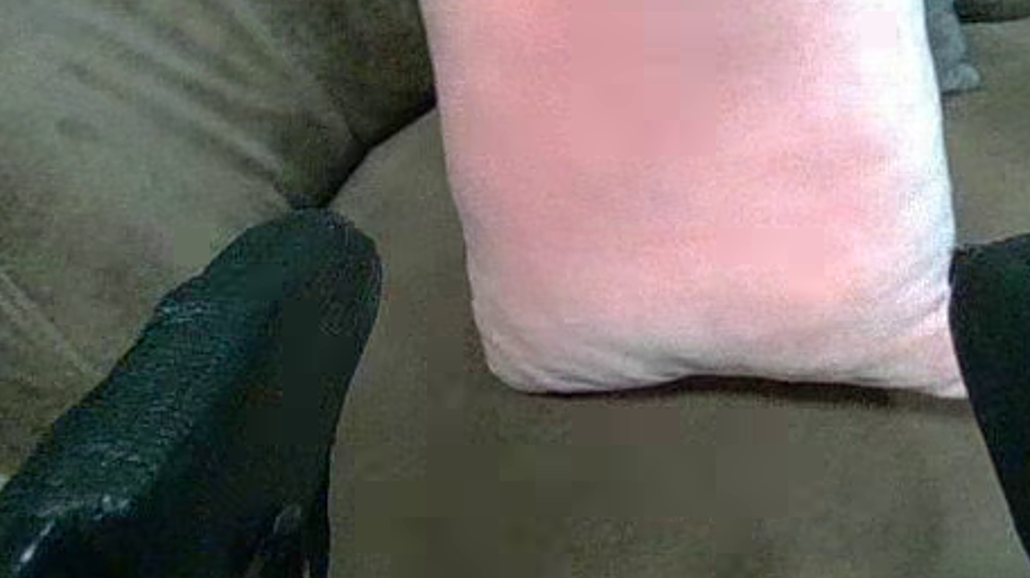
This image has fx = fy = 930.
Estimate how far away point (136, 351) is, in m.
0.07
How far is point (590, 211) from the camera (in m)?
0.46
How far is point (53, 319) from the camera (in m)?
0.46
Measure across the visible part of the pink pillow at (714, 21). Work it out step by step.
Real size ≈ 24.1 cm
Edge pixels: (432, 52), (919, 0)
Apparent size = sqrt((919 - 432)^2 + (52 - 0)^2) = 490 px
